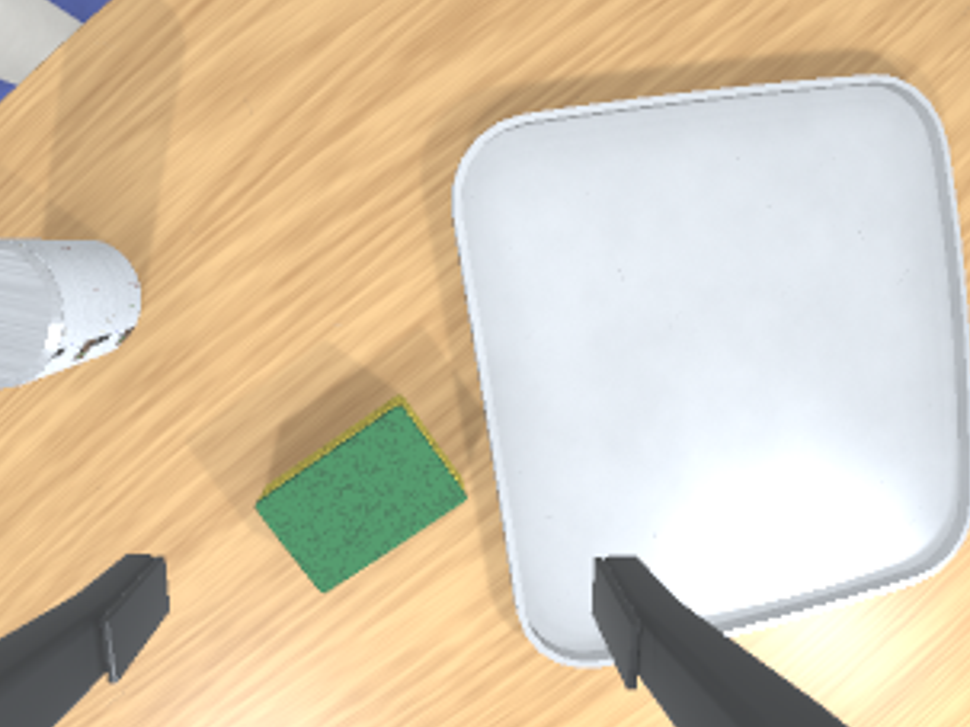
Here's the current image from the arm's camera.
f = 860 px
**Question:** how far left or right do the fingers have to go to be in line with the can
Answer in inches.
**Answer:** left: 6.3

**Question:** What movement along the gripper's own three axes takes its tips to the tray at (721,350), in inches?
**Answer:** right: 7.0, up: 0.5 and forward: 12.4

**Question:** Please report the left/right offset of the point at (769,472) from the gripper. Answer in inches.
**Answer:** right: 8.4

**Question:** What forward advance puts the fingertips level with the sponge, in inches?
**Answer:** 11.0

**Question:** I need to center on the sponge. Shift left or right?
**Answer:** left

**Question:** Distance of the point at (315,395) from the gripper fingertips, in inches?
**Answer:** 12.5

